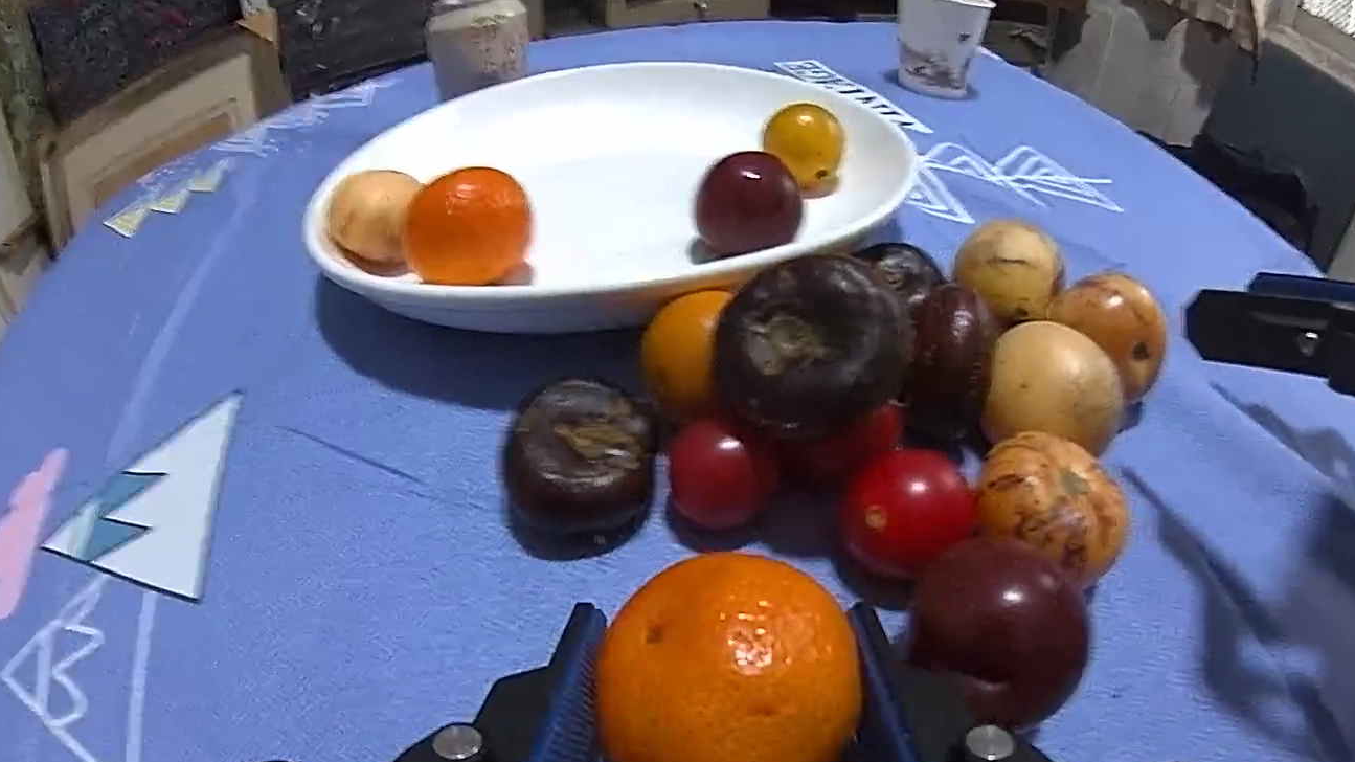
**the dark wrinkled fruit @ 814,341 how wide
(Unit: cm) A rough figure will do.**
4

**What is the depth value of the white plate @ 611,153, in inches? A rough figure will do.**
12

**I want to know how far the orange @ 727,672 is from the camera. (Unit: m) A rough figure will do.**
0.09

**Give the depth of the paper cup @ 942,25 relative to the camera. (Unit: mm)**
359

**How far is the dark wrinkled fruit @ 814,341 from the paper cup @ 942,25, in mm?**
393

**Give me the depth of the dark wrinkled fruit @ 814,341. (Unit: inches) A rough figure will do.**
5

